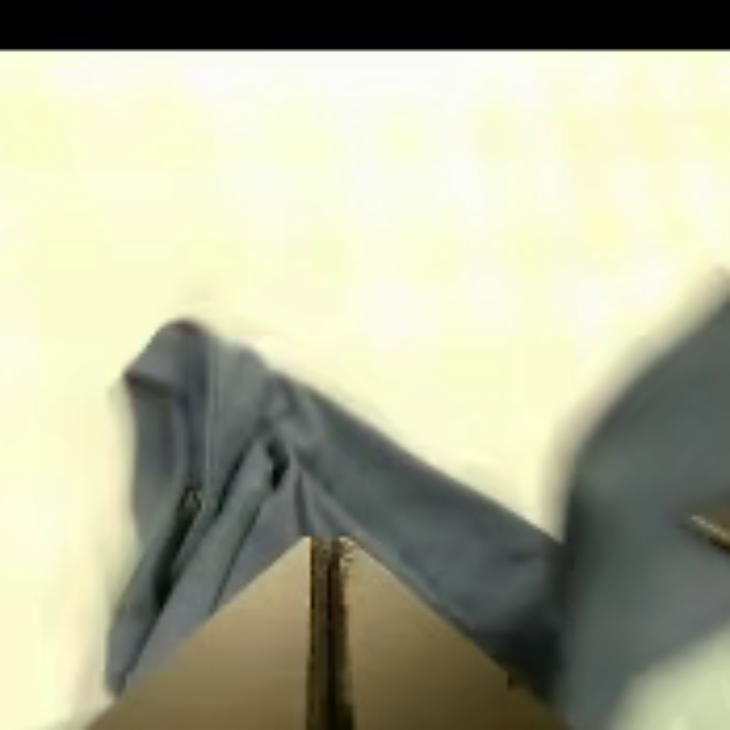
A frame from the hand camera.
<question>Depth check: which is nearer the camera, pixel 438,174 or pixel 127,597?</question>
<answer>Pixel 127,597.</answer>
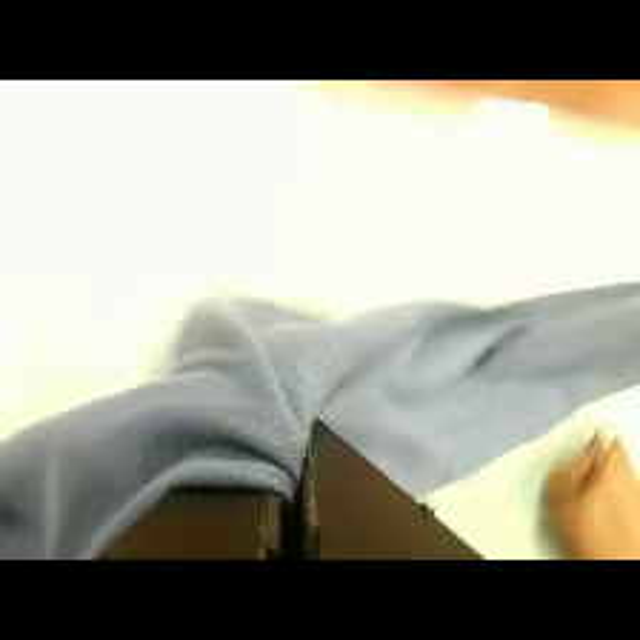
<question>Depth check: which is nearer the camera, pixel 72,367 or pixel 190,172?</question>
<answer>Pixel 72,367.</answer>
